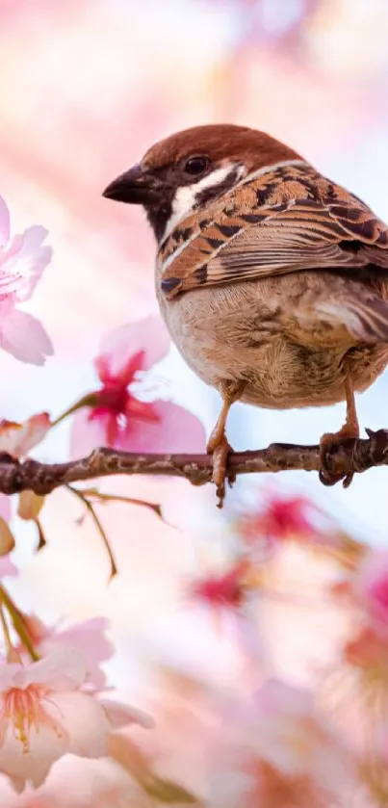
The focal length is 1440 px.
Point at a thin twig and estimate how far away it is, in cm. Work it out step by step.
Location: (97, 526)
Opposite edges: (72, 485), (116, 573)
Span in the image = √((116 - 72)² + (573 - 485)²) = 98 px
Real span ≈ 1.8 cm
Distance from the camera = focal length × real span / span in the image = 1440 × 1.8 / 98 = 26.4 cm
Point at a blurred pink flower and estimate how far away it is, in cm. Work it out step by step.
Location: (124, 404)
Opposite edges: (126, 325), (138, 451)
Span in the image = √((138 - 126)² + (451 - 325)²) = 127 px
Real span ≈ 2.6 cm
Distance from the camera = focal length × real span / span in the image = 1440 × 2.6 / 127 = 29.5 cm
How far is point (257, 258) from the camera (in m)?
0.297
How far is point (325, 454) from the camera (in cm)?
27.4
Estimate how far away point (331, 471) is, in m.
0.274
